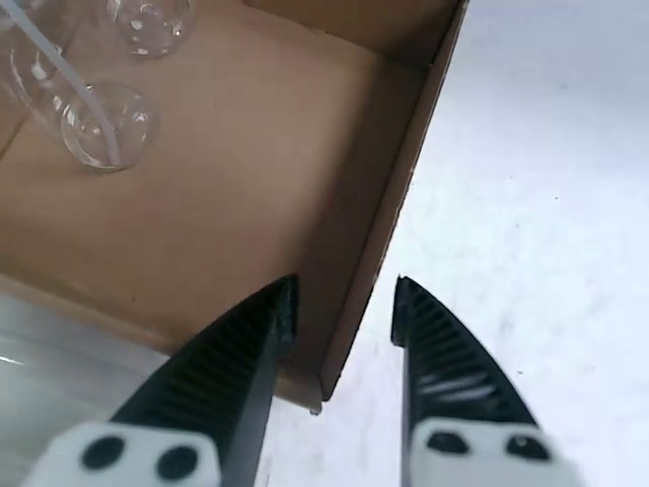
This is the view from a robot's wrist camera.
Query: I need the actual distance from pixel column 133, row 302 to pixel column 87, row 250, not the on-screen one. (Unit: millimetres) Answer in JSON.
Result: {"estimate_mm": 28}
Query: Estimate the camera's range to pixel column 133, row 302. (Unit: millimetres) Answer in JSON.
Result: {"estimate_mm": 170}
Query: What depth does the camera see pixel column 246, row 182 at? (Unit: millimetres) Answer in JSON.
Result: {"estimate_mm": 186}
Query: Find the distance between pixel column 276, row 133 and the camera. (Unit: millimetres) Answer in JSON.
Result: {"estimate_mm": 193}
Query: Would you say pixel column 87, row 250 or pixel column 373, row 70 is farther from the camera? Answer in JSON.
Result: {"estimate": "pixel column 373, row 70"}
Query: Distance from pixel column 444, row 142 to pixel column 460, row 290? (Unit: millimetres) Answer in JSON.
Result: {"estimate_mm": 65}
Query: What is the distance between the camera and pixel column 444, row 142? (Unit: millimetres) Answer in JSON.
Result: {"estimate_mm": 199}
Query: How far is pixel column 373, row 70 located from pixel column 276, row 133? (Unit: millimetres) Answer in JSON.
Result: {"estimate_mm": 54}
